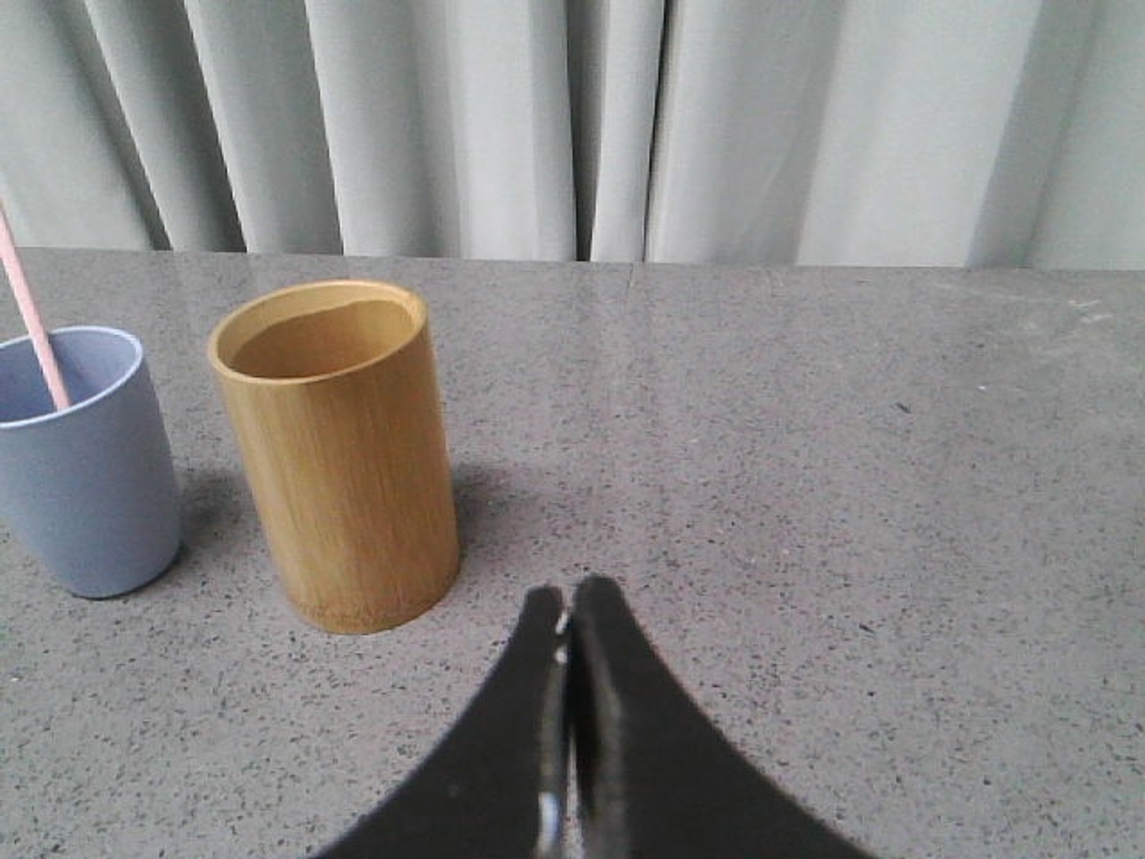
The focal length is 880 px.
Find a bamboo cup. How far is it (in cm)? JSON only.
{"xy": [328, 491], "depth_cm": 32.9}
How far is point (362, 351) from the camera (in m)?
0.38
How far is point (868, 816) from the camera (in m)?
0.30
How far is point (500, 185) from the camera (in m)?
0.67
